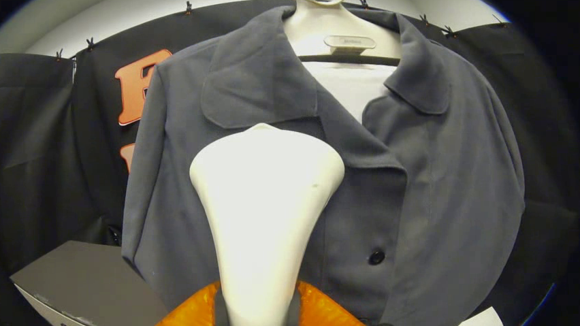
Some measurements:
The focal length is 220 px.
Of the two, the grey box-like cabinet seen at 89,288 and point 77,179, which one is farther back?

point 77,179

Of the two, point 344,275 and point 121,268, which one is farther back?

point 121,268

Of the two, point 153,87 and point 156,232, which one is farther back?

point 153,87

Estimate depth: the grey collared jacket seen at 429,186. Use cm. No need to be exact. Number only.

17

